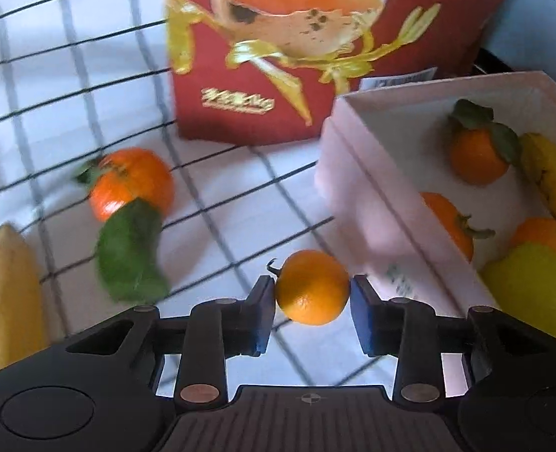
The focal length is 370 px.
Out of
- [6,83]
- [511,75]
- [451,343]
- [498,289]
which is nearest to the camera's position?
[451,343]

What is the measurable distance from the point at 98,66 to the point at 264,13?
113 mm

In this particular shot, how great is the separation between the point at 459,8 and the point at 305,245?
6.88 inches

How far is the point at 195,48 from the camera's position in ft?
0.591

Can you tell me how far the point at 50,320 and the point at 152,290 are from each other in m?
0.062

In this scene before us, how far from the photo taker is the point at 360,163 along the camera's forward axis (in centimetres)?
16.6

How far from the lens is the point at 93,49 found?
200 millimetres

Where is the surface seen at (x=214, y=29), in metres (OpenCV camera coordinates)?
(-0.034, -0.099, 0.170)

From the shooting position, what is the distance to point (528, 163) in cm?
21.6

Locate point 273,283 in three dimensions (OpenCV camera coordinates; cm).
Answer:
(-0.2, 2.2, 14.0)

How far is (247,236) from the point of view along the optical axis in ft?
0.658

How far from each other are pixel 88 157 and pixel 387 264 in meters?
0.179

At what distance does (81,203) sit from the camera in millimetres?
201

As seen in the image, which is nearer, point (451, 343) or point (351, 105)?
point (451, 343)

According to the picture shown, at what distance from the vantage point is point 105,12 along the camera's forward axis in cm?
19.8

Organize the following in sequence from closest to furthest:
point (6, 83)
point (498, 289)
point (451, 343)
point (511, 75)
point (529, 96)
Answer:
point (451, 343), point (498, 289), point (6, 83), point (511, 75), point (529, 96)

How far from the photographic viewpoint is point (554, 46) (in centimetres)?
22.1

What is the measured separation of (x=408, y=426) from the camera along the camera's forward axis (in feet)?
0.175

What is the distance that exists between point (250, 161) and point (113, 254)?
0.354ft

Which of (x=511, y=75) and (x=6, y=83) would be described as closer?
(x=6, y=83)

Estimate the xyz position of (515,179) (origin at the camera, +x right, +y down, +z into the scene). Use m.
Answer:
(0.174, -0.031, 0.234)

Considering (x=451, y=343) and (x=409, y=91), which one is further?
(x=409, y=91)

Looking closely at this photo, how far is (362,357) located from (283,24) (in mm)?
166
